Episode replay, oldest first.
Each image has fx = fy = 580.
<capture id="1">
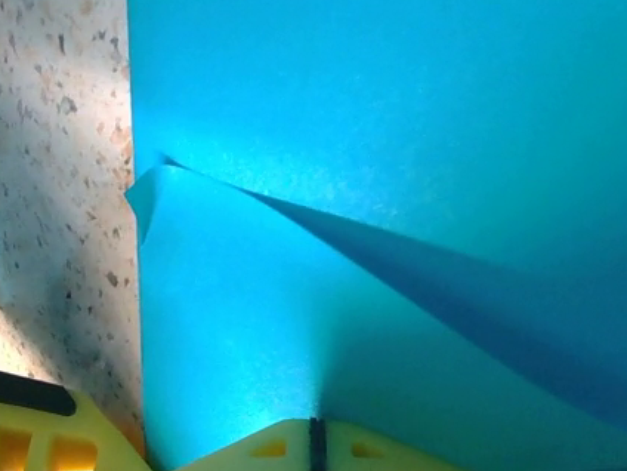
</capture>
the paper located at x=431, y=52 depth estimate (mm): 64
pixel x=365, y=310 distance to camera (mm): 81
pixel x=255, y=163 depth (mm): 86
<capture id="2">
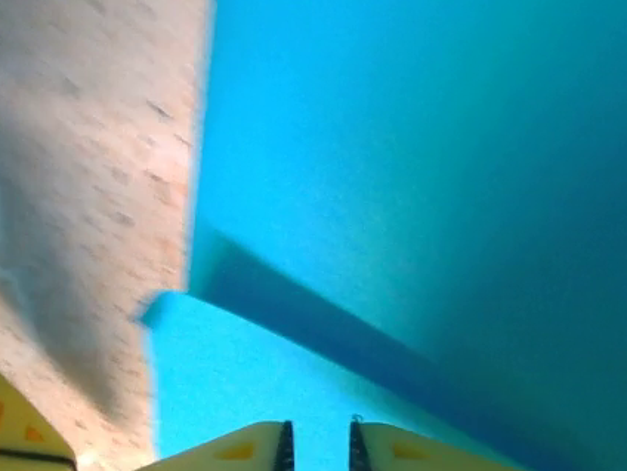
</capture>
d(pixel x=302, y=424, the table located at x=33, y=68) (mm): 125
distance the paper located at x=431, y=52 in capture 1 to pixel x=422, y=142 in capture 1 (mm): 10
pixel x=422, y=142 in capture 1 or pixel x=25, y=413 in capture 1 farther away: pixel x=25, y=413 in capture 1
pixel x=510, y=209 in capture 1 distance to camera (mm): 63
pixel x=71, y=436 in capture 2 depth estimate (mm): 214
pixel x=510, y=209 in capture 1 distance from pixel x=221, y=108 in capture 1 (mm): 46
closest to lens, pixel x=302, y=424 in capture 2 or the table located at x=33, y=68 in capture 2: pixel x=302, y=424 in capture 2
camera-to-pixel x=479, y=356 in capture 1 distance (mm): 72
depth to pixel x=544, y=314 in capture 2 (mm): 84
